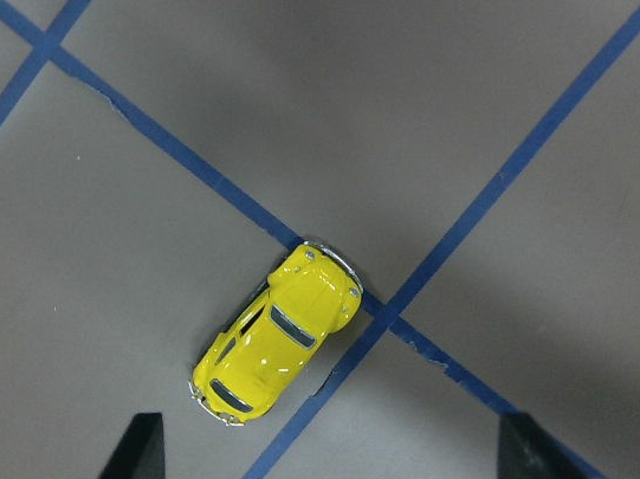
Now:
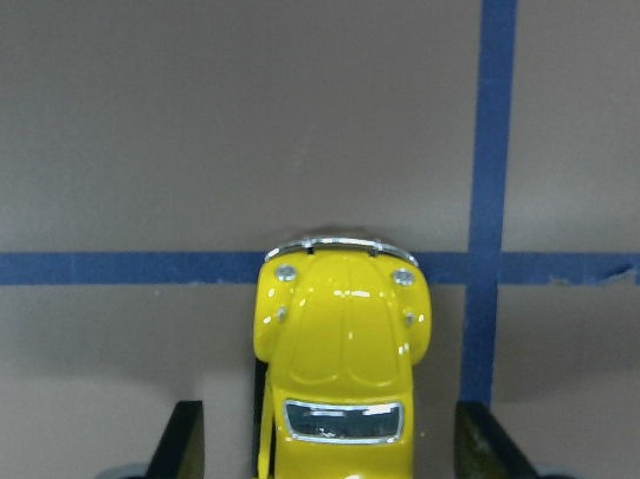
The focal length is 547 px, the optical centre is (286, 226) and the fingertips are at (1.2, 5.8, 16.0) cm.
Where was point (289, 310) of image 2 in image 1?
[299, 271]
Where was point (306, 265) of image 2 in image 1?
[319, 258]
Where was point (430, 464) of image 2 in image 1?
[309, 370]
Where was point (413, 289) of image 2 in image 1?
[354, 300]
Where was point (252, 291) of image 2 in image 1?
[286, 251]
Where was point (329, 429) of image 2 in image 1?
[285, 327]
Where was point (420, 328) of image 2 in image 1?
[344, 319]
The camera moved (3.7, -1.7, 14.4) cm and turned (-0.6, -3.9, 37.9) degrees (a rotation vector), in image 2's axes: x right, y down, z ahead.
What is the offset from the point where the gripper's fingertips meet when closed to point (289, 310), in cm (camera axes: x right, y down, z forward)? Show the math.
In image 1: (299, 271)
Lens distortion: small
Without the rotation = (299, 271) rotated by (0.6, 3.9, -37.9) degrees = (357, 236)
Shift in y = 236 − 310 = -74 px
Pixels from centre = 236 − 226 = 10 px
Depth = (focal length × move down − pixels from centre × move ahead) ÷ shift = (547 × (-1.7) − 10 × 14.4) ÷ (-74) = (-929.9 − 144) ÷ (-74) = -1073.9 ÷ (-74) = 14.5 cm
Right of the camera = (x − centre x) × depth ÷ focal length = (289 − 286) × 14.5 ÷ 547 = 0.1 cm
Down from the camera = (y − centre y) × depth ÷ focal length = (310 − 226) × 14.5 ÷ 547 = 2.2 cm
Offset = (right, down, depth) − fingertips = (0.1, 2.2, 14.5) − (1.2, 5.8, 16.0) = (-1.1, -3.6, -1.5) cm
Would the fingertips close on that exact spot? no
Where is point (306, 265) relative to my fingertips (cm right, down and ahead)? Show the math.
In image 1: (319, 258)
Lens distortion: small
Without the rotation = (319, 258) rotated by (0.6, 3.9, -37.9) degrees = (365, 214)
Shift in x = 365 − 306 = 59 px
Pixels from centre = 365 − 286 = 79 px
Depth = (focal length × move right − pixels from centre × move ahead) ÷ shift = (547 × 3.7 − 79 × 14.4) ÷ 59 = (2023.9 − 1137.6) ÷ 59 = 886.3 ÷ 59 = 15.0 cm
Right of the camera = (x − centre x) × depth ÷ focal length = (306 − 286) × 15.0 ÷ 547 = 0.5 cm
Down from the camera = (y − centre y) × depth ÷ focal length = (265 − 226) × 15.0 ÷ 547 = 1.1 cm
Offset = (right, down, depth) − fingertips = (0.5, 1.1, 15.0) − (1.2, 5.8, 16.0) = (-0.7, -4.7, -1.0) cm
Would the fingertips close on that exact spot? no
